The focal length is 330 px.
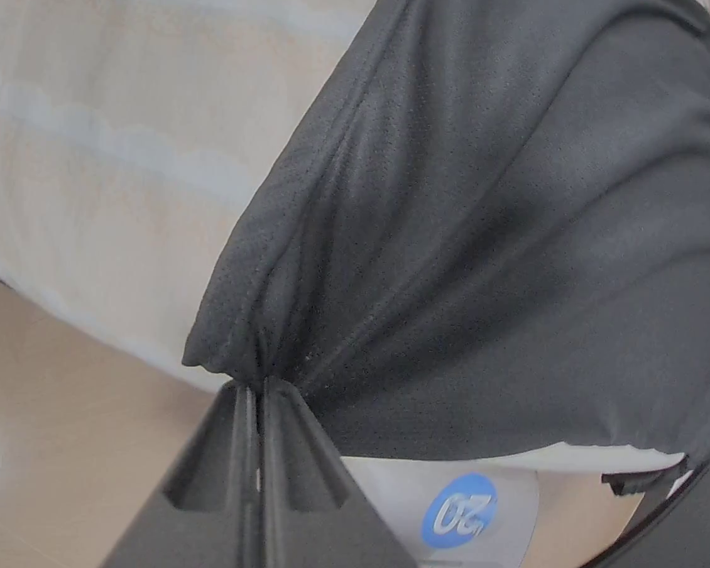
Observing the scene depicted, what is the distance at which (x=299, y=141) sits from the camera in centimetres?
10.5

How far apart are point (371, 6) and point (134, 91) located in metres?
0.11

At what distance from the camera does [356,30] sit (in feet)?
0.35

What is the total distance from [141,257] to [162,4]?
0.11 meters

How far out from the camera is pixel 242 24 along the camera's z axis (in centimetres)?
9.7

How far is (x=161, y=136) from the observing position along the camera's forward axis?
0.306 feet

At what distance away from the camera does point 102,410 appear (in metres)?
0.57

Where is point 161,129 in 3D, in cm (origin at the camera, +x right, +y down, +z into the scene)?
(-6.7, -5.4, 9.3)

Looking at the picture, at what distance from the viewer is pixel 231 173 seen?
10.2 cm

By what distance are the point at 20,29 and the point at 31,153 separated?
7.0 cm

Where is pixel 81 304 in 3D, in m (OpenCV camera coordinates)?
(-0.100, 0.012, 0.095)

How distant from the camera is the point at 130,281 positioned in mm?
97

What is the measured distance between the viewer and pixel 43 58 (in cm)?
7.3

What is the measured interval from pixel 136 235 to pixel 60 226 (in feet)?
0.11

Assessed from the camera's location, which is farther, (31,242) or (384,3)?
(384,3)

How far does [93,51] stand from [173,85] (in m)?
0.04

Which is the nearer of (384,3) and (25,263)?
(25,263)

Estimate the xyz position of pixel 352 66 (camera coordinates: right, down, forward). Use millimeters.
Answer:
(3, -78, 105)

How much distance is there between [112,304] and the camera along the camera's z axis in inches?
3.84

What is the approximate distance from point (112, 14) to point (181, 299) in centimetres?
12.6
